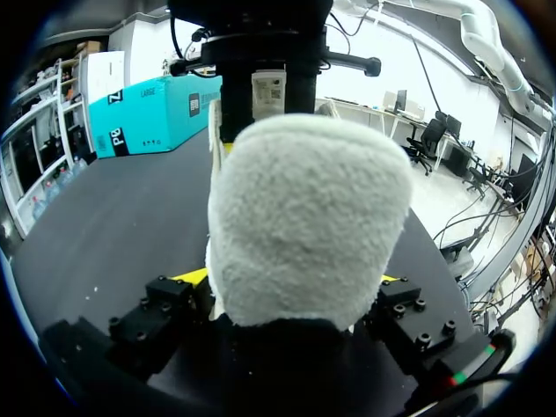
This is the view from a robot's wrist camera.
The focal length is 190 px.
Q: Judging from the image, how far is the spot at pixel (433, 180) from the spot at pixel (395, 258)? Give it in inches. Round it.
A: Approximately 127 inches
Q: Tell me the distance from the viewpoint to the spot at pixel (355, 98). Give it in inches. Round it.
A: Approximately 100 inches
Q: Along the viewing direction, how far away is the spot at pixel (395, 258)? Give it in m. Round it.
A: Approximately 0.15 metres
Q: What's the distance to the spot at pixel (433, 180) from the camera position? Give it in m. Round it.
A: Approximately 2.22 metres
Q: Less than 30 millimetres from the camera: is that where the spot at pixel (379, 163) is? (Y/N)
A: N
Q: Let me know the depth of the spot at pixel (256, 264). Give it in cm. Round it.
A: Approximately 5 centimetres
